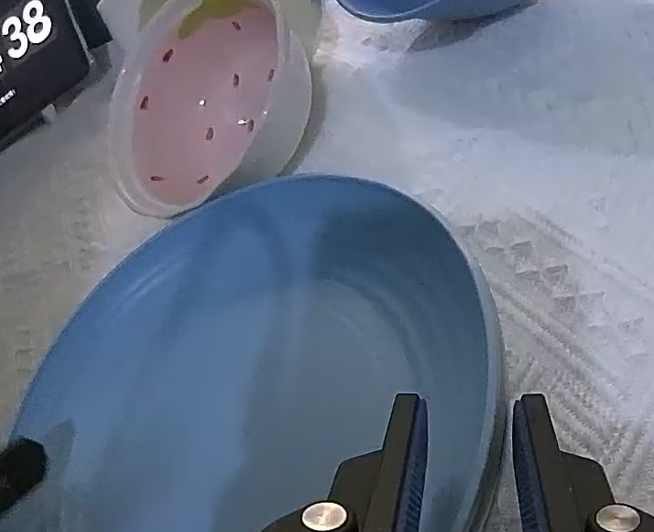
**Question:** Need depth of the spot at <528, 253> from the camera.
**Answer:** 0.19 meters.

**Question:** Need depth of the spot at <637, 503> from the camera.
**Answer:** 0.12 meters.

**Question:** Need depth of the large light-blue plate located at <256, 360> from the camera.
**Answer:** 0.18 meters.

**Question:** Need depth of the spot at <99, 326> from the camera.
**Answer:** 0.21 meters.

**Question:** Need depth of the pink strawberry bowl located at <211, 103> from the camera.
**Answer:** 0.30 meters.

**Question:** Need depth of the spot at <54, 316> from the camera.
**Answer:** 0.30 meters.

